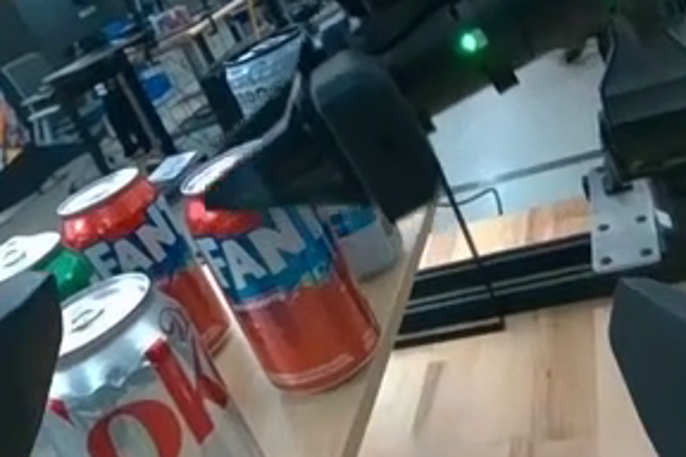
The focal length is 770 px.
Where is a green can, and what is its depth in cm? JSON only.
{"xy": [32, 251], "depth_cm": 39.7}
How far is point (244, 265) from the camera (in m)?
0.370
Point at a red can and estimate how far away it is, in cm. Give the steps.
Location: (301, 310)
Endpoints: (227, 298), (329, 242)
Size in the image = sqrt((329 - 227)^2 + (298 - 242)^2) = 116 px
True size ≈ 5.8 cm
Distance from the camera = focal length * true size / size in the image = 770 * 5.8 / 116 = 38.5 cm
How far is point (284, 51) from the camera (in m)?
0.437
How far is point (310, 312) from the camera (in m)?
0.378
